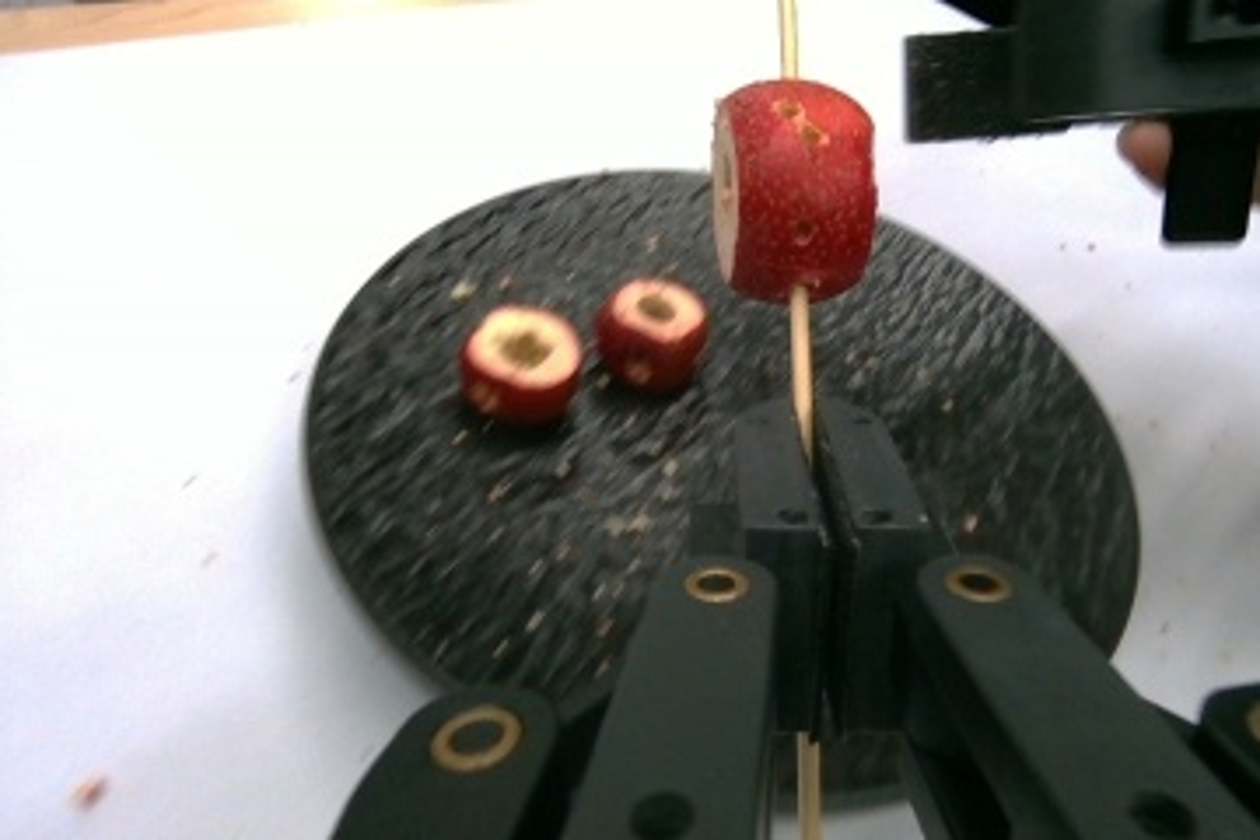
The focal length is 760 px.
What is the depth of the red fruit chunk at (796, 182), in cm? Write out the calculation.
True span ≈ 2.5 cm
Edges: (796, 82), (796, 285)
Apparent span = 285 − 82 = 203 px
Depth = focal length × true span / apparent span = 760 × 2.5 / 203 = 9.4 cm
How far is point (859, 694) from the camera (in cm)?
7.9
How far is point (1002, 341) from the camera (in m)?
0.238
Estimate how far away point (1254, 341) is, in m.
0.300
